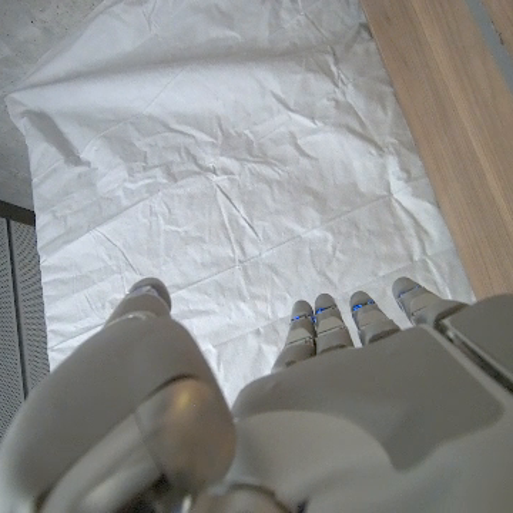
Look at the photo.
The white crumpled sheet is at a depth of 0.623 m.
